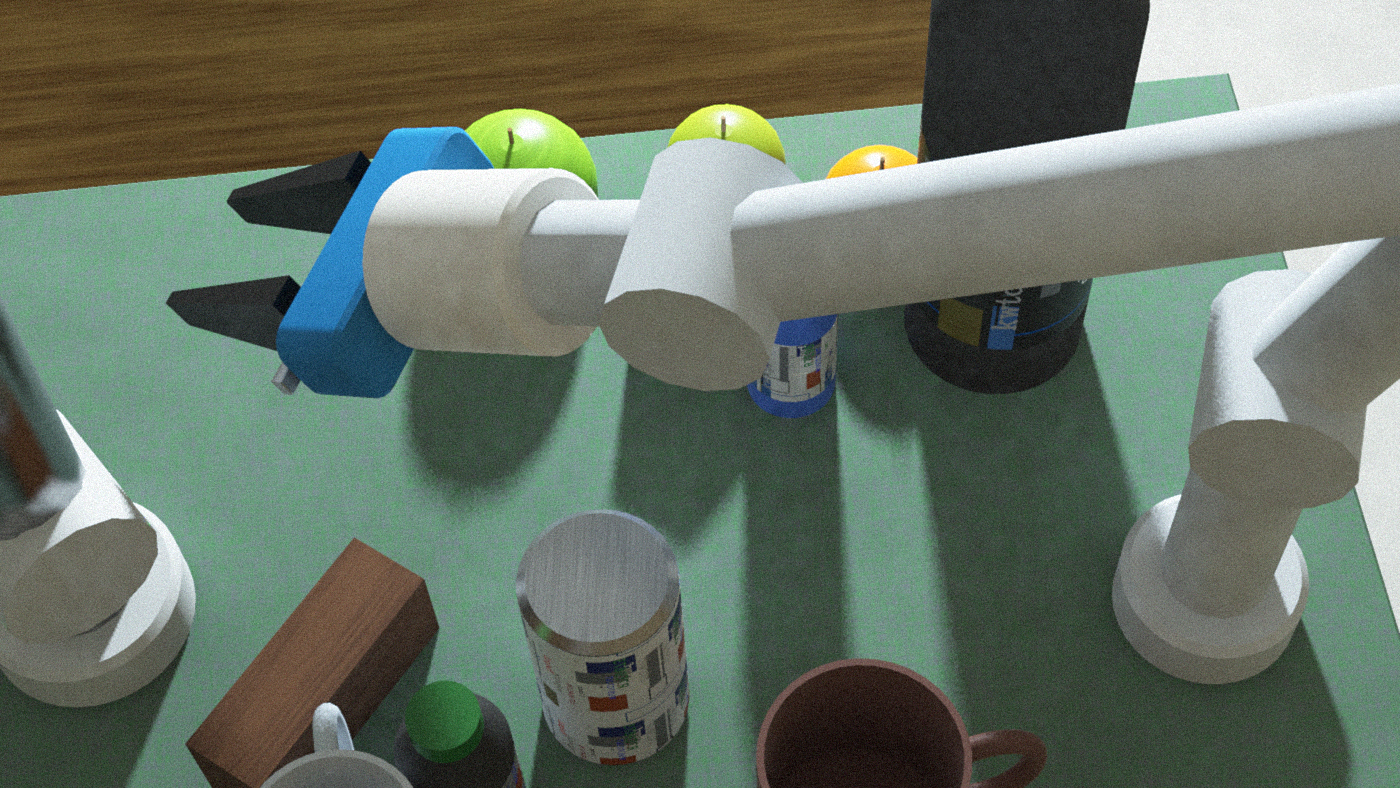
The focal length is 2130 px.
The mug at (880,734) or the spot at pixel (595,346), which one's closer? Answer in a sentence. Answer: That would be the mug at (880,734).
What's the distance from my viewpoint to the bottle at (455,741)? No need to be exact. Answer in a sentence. Answer: It's about 84 centimetres away.
Pick the farther one: the spot at pixel (1066,320) or the can at (605,635). Answer in a sentence. Answer: The spot at pixel (1066,320) lies farther out.
Estimate the camera's range to the spot at pixel (1389,567). No need to be exact. Tell me briefly. Answer: Roughly 187 centimetres.
